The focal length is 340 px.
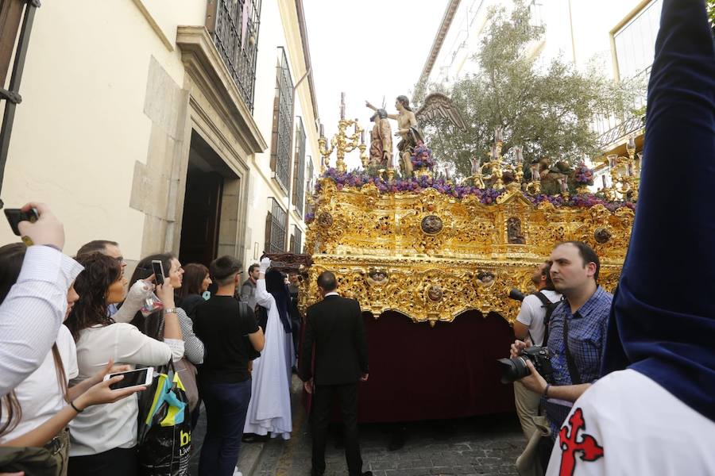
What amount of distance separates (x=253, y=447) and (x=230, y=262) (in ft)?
7.96

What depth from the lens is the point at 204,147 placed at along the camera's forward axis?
6.11 metres

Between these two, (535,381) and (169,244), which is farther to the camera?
(169,244)

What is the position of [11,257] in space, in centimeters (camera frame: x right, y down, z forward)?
(-122, 7, 120)

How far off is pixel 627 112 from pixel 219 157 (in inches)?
421

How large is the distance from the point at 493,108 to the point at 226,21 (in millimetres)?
6637

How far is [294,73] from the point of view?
47.2ft

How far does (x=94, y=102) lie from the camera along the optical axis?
10.9 feet

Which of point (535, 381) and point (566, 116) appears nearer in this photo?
point (535, 381)

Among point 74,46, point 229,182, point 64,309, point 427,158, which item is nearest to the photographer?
point 64,309

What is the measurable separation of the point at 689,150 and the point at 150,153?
5.07 meters

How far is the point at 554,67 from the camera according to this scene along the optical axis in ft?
29.3

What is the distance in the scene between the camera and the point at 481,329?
4.60 m

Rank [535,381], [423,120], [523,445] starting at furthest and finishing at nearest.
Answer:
[423,120] > [523,445] > [535,381]

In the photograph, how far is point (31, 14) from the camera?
2.30 m

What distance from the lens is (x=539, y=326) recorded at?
3.19 meters

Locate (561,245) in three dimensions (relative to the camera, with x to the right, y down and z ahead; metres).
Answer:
(1.36, 0.05, 2.27)

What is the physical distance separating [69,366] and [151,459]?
66cm

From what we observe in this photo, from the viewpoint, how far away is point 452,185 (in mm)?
4898

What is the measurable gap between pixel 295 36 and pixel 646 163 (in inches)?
597

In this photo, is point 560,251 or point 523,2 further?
point 523,2

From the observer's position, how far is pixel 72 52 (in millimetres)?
3035

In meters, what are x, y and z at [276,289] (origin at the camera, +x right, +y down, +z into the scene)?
(-1.22, 0.78, 5.06)
